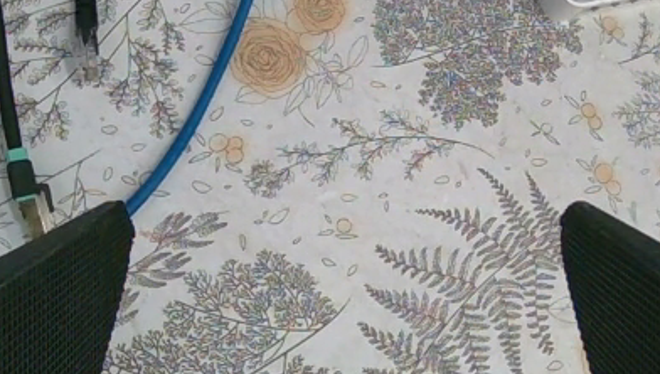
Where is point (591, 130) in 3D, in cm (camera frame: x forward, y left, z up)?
(40.5, -14.9, 3.2)

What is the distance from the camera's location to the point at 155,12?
351mm

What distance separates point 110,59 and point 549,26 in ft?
0.804

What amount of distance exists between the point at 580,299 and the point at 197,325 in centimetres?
22.0

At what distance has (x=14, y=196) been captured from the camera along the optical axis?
1.004 ft

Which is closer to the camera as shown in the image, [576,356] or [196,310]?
[196,310]

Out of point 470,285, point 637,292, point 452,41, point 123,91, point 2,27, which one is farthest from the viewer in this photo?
point 452,41

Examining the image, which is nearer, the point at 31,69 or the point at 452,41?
the point at 31,69

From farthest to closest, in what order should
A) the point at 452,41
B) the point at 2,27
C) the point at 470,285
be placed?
the point at 452,41 → the point at 470,285 → the point at 2,27

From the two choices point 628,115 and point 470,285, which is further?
point 628,115

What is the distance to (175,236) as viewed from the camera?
333 mm

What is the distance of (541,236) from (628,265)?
27.8cm

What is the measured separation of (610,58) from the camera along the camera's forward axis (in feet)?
1.376

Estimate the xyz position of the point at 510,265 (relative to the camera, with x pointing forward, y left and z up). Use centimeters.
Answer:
(37.4, -9.3, -4.0)

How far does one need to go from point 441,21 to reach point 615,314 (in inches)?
11.70

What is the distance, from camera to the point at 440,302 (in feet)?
1.182

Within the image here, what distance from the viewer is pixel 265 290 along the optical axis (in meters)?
0.339

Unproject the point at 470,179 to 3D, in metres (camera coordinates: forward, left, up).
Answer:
(0.378, -0.074, 0.004)

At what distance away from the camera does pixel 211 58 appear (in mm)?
354

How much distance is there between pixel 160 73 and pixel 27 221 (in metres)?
0.090

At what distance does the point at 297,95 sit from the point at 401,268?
100mm

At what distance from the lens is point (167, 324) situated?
32.5cm

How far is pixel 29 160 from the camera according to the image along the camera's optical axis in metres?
0.310
